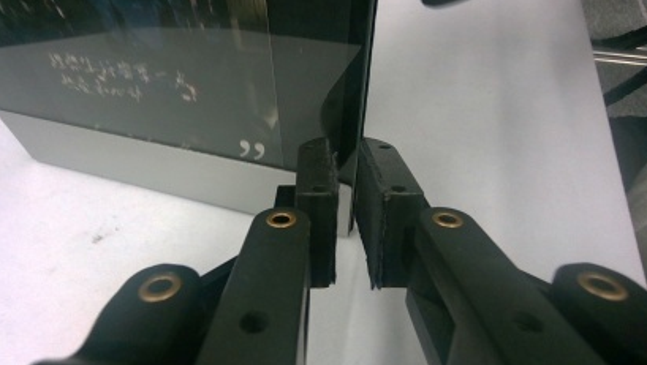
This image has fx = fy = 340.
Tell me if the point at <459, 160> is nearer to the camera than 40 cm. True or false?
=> true
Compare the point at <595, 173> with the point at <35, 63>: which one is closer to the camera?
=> the point at <35, 63>
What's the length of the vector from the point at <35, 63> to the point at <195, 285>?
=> 10.9 cm
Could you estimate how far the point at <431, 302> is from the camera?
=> 7.7 cm
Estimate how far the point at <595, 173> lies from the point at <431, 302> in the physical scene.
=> 11.3 cm
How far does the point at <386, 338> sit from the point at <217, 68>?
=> 10.0 cm
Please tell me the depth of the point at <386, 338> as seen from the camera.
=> 11.5 cm
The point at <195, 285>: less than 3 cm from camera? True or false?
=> false
